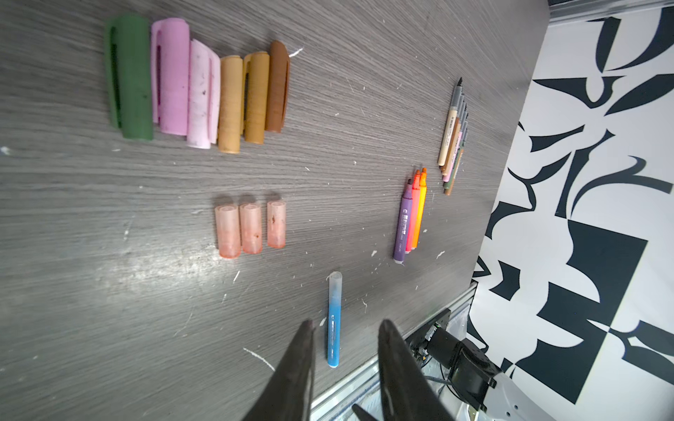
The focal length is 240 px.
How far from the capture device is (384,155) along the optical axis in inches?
11.34

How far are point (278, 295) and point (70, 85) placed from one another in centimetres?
19.7

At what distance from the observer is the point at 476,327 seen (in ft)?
2.506

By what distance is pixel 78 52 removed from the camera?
11.4 cm

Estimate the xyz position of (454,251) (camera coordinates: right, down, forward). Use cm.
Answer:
(25.6, 10.5, 54.2)

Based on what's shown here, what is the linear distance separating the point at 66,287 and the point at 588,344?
92.7 cm

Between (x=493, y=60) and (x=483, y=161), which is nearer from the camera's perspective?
(x=493, y=60)

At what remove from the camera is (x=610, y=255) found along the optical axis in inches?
21.75

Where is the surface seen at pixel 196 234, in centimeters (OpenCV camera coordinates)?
(-10.6, 2.2, 17.0)

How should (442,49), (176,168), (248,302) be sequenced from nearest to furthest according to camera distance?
(176,168) < (248,302) < (442,49)

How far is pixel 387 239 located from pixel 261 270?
18.9cm

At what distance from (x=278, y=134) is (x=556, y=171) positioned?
753 millimetres

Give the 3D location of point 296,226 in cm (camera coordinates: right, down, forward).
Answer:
(-4.5, 2.1, 22.7)

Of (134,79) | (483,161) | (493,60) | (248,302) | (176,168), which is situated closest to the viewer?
(134,79)

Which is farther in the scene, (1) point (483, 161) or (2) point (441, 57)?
(1) point (483, 161)

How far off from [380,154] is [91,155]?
0.790 ft

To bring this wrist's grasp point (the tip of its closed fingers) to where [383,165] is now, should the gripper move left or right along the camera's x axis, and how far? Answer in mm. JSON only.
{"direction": "right", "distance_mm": 50}

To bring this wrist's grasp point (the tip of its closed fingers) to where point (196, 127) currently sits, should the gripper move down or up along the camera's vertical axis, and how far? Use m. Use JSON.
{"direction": "up", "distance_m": 0.093}

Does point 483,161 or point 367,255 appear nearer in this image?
point 367,255

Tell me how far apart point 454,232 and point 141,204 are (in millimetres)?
527

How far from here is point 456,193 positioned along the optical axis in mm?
465

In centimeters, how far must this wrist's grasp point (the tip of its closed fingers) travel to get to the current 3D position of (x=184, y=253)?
13.5

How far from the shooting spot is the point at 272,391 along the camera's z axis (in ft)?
0.201

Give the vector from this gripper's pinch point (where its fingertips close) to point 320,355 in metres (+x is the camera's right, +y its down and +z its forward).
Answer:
(-0.029, 0.134, 0.208)

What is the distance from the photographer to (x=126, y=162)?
0.135 metres

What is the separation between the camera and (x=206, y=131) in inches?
5.76

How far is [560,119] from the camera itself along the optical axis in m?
0.616
